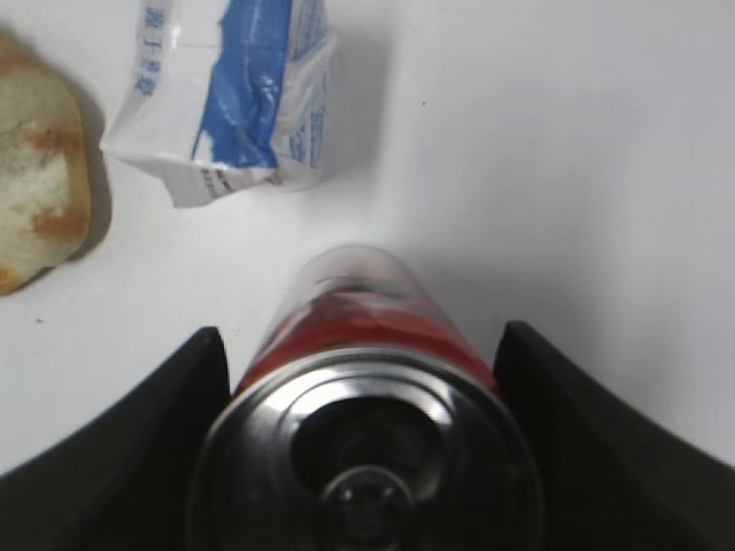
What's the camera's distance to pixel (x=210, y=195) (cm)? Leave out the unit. 13.0
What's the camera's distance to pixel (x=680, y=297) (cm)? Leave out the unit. 22.8
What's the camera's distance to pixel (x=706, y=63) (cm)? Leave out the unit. 21.9
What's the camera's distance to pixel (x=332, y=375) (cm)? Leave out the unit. 8.6
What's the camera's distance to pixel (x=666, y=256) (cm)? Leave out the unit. 22.7
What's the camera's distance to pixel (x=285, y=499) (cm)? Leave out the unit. 8.7
